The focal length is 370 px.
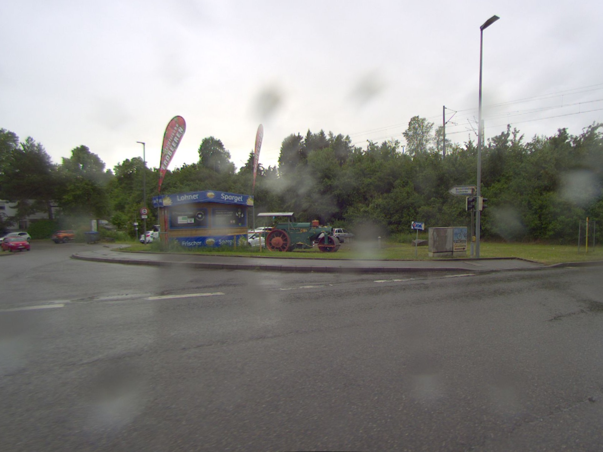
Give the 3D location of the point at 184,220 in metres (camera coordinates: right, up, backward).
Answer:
(-5.67, 0.26, -18.53)

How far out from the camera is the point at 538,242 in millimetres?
28202

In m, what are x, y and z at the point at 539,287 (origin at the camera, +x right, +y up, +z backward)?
(5.97, -1.49, -8.92)

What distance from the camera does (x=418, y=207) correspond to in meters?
35.7

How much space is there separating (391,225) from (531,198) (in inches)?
485

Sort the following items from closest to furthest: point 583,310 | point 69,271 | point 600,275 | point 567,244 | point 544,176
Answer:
point 583,310 → point 600,275 → point 69,271 → point 567,244 → point 544,176

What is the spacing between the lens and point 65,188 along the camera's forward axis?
5760 cm

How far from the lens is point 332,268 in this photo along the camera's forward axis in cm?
1246

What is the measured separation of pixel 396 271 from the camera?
496 inches

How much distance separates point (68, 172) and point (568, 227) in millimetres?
61737

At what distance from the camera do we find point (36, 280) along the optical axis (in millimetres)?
9698

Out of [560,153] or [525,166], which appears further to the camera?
[525,166]

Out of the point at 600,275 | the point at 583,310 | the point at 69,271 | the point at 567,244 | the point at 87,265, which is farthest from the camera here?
the point at 567,244

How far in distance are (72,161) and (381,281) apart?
60.3 meters

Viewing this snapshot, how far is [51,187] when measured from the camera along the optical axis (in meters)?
60.4

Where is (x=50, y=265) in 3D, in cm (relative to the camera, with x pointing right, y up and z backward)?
(-826, -125, -1281)

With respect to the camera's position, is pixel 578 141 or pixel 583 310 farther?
pixel 578 141

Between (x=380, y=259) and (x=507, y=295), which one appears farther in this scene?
(x=380, y=259)

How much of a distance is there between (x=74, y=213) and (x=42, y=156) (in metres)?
9.64

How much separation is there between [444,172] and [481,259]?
28819 millimetres

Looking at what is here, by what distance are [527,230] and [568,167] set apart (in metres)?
6.57

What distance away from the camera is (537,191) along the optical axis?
102 feet

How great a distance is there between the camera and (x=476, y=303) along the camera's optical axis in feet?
23.7
